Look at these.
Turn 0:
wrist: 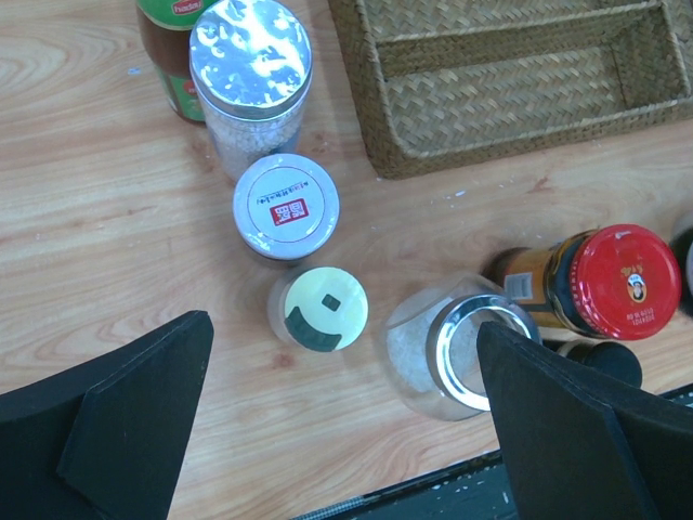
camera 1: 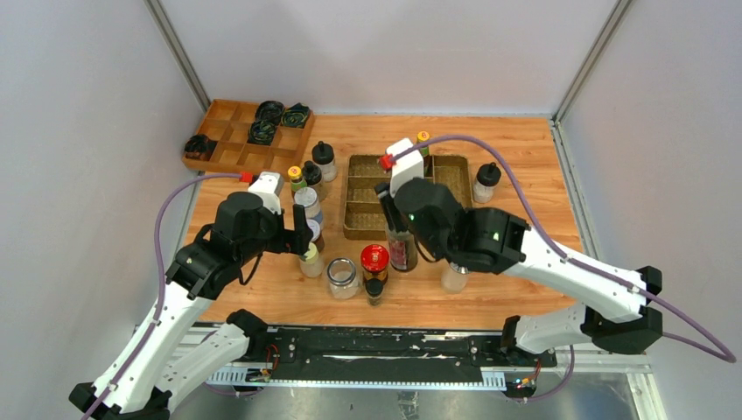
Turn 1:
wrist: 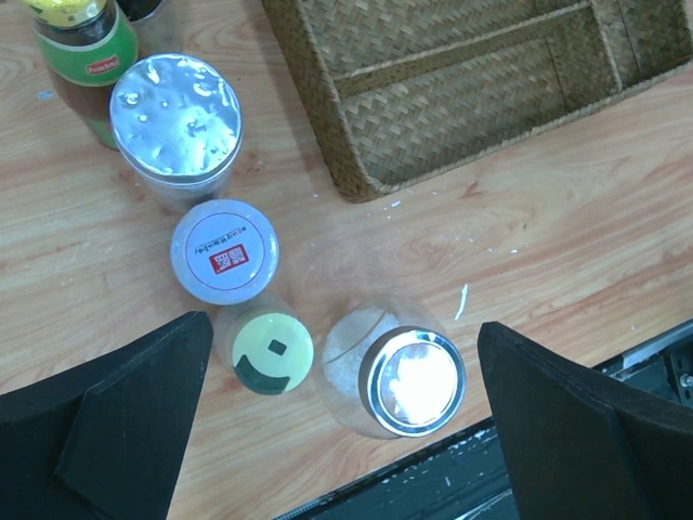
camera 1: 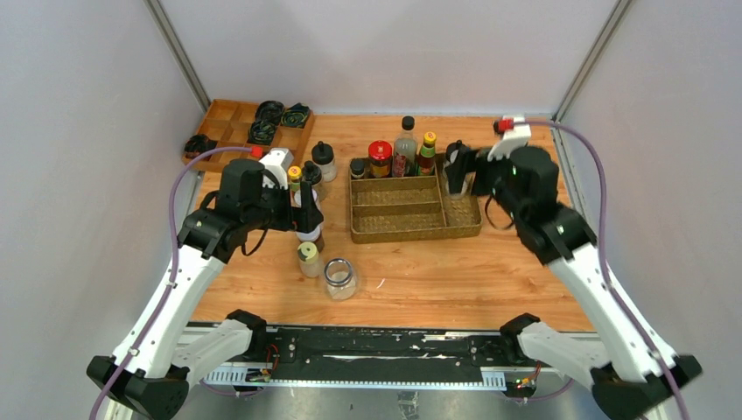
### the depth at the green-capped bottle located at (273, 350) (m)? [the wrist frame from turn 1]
0.264 meters from the camera.

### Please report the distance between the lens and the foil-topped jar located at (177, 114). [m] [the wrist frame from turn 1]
It's 0.208 meters away.

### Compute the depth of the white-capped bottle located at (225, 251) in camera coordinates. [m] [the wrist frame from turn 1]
About 0.267 meters.

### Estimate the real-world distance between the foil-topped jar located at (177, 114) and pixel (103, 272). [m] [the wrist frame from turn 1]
~0.177 meters

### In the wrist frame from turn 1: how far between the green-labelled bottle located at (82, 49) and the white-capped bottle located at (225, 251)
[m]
The distance is about 0.119 meters.

